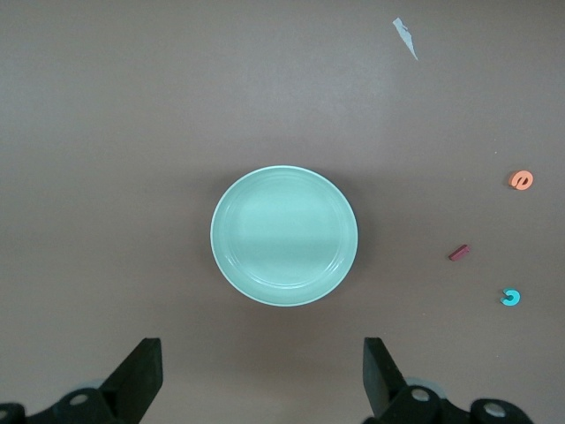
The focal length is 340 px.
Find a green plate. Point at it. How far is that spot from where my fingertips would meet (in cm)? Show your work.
Where the fingertips would meet: at (263, 345), depth ≈ 16.4 cm
Green plate: at (283, 233), depth ≈ 47.8 cm
Ahead = object depth - fingertip depth = 47.8 - 16.4 = 31.4 cm
Right of the fingertips ≈ 0.8 cm
Down from the fingertips ≈ -3.7 cm
Total distance = sqrt(ahead^2 + right^2 + down^2) = sqrt(31.4^2 + 0.8^2 + (-3.7)^2) = 31.6 cm
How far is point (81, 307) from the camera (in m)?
0.530
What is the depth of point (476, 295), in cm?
48.9
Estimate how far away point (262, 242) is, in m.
0.482
